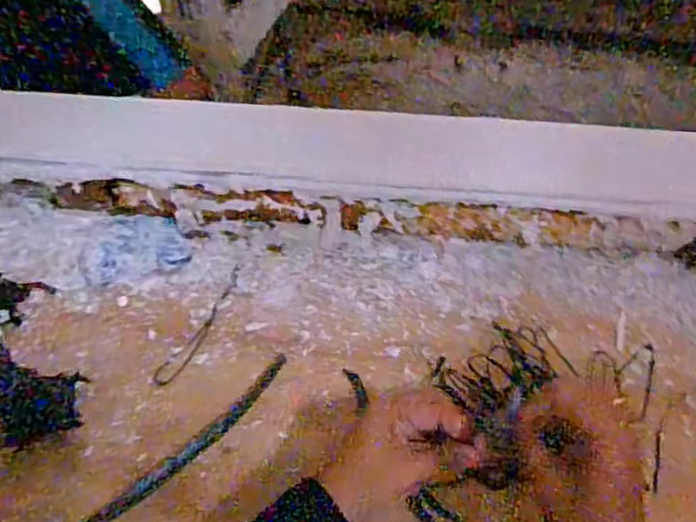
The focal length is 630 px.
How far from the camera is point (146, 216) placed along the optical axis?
0.629 metres

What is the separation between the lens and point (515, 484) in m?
0.427

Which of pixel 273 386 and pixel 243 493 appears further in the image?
pixel 273 386

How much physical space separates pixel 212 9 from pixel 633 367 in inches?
49.54

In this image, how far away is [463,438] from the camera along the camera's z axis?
1.518 ft

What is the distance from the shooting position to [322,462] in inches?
18.10

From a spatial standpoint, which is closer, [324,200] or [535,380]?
[535,380]

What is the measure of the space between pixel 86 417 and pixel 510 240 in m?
0.397

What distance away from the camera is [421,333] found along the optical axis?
1.769 feet

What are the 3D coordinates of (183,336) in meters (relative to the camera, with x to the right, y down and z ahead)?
(-0.139, 0.067, 0.552)

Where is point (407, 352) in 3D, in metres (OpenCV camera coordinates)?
(0.051, 0.079, 0.525)

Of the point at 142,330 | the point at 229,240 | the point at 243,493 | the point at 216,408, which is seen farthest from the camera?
the point at 229,240

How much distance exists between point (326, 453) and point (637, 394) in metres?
0.255

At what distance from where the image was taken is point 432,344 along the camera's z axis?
1.729 ft

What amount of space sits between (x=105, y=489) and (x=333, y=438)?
0.166 meters

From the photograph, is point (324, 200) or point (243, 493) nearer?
point (243, 493)

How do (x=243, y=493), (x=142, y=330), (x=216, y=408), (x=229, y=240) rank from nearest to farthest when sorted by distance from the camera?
(x=243, y=493), (x=216, y=408), (x=142, y=330), (x=229, y=240)

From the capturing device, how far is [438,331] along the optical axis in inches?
21.24

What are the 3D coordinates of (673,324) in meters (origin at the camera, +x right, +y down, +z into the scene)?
(0.296, 0.058, 0.538)

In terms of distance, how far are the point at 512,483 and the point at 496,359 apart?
0.108m

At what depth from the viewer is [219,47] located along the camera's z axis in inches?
58.91

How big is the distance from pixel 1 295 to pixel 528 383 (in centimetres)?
44.2

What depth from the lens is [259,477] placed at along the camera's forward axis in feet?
1.495
